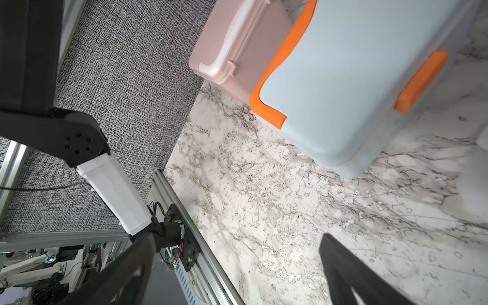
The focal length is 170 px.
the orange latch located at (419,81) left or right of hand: Right
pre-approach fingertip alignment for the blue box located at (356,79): Right: 120 mm, up: 68 mm
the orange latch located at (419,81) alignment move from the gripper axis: Right: 161 mm, up: 69 mm
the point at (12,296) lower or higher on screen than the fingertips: Lower
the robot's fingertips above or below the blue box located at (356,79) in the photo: Below
